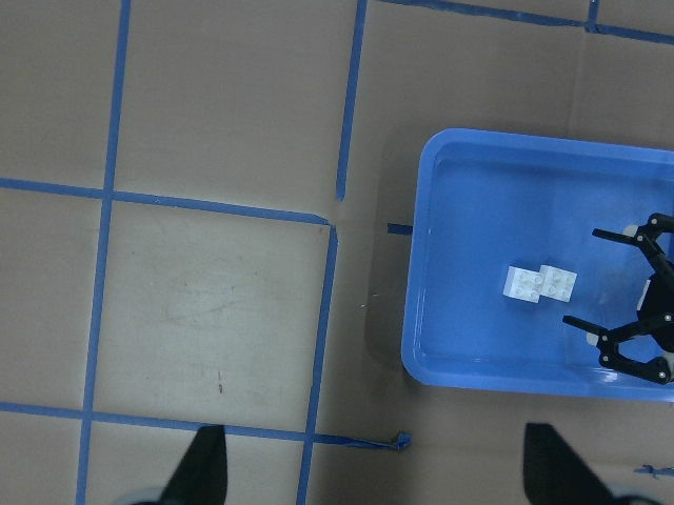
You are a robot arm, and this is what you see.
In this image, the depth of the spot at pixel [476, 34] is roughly 20.4 inches.
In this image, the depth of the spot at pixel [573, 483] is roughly 4.5 inches.
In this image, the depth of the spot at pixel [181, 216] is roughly 20.5 inches.
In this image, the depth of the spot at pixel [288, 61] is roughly 20.2 inches.
